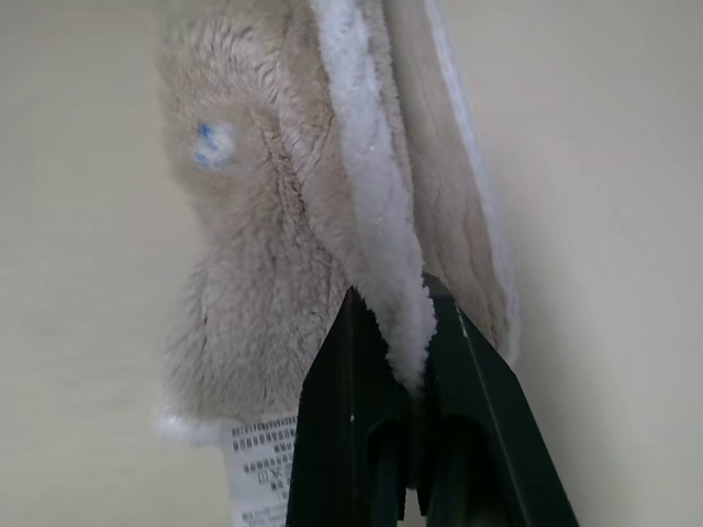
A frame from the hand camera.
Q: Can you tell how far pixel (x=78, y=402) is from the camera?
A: It's about 4.4 in away.
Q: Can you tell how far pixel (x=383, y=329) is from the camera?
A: It's about 2.6 in away.
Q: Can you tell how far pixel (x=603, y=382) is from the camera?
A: It's about 6.5 in away.
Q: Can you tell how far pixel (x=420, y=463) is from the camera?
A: It's about 2.5 in away.
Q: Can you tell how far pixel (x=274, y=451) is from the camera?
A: It's about 3.7 in away.
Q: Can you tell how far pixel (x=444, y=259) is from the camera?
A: It's about 3.8 in away.
